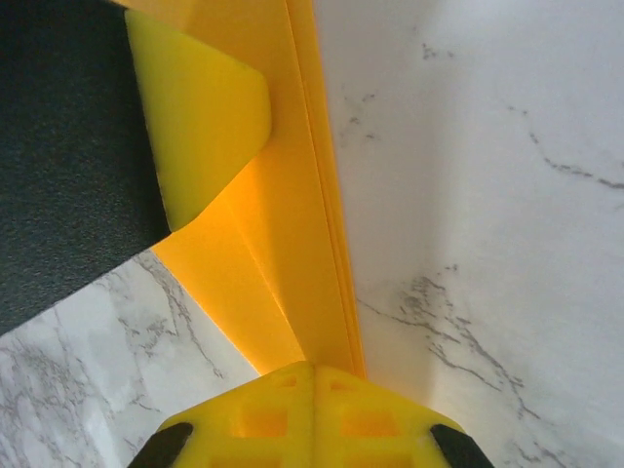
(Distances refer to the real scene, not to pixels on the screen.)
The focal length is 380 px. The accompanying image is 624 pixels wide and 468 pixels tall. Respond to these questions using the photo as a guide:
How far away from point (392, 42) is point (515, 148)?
0.03 meters

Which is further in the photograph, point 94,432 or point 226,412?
point 94,432

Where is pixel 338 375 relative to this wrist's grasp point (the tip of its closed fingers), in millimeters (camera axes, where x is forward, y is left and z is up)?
(-10, -5, 6)

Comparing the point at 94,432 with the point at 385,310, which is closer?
the point at 385,310

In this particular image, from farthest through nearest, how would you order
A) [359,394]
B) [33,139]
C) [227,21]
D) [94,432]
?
[94,432], [227,21], [359,394], [33,139]

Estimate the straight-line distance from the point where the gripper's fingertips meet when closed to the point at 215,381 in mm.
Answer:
38

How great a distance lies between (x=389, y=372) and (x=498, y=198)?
43mm

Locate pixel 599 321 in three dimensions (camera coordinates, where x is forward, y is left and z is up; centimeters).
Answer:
(6.3, -4.8, -1.4)

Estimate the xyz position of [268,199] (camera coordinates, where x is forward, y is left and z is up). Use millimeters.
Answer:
(97, 11, 10)

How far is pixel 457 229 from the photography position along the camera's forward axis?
0.242 feet

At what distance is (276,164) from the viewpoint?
0.308ft

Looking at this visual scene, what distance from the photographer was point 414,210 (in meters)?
0.08

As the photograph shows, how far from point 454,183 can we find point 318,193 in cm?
3.0

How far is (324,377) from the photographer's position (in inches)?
3.21

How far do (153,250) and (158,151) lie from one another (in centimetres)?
7.0

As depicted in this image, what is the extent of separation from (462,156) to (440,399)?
0.162 feet

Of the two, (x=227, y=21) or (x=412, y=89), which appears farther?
(x=227, y=21)

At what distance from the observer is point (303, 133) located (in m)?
0.09

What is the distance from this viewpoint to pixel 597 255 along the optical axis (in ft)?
0.20

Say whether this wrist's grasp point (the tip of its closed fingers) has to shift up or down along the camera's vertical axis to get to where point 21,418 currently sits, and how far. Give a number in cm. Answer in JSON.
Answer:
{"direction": "down", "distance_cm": 5.9}

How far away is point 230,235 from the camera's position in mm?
106

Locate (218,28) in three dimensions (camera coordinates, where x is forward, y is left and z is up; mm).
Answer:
(98, 24, 54)

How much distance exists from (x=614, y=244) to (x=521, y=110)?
2.7cm

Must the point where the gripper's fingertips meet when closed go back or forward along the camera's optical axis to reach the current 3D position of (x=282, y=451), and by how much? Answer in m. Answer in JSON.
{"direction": "back", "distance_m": 0.037}

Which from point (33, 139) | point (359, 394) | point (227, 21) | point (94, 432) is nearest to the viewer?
point (33, 139)

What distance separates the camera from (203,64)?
0.215ft

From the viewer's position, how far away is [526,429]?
0.233 feet
